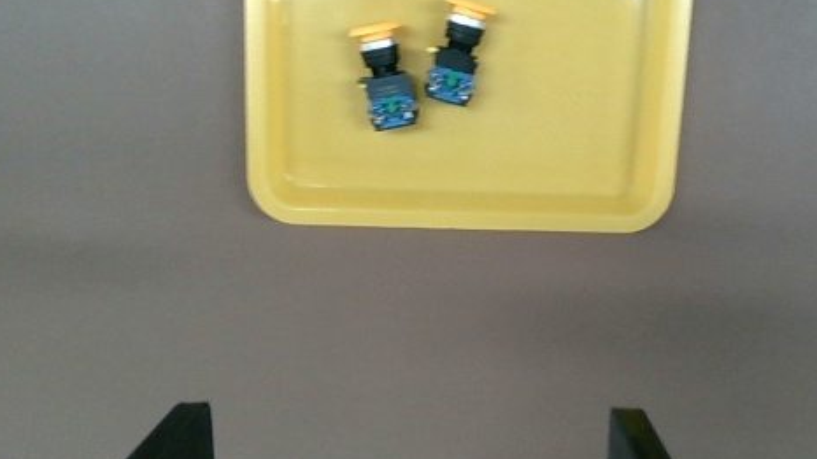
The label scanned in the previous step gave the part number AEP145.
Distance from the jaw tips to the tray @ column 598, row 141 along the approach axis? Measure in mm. 402 mm
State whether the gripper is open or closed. Open
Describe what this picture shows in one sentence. A yellow tray on a plain grey surface holds two small parts with orange-yellow tops, black bodies and blue lower sections, with two dark gripper tips at the bottom edge.
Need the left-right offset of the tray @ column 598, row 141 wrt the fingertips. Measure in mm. right: 127 mm
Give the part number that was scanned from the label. AEP145
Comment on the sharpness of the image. Slightly soft and grainy
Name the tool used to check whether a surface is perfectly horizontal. A spirit level
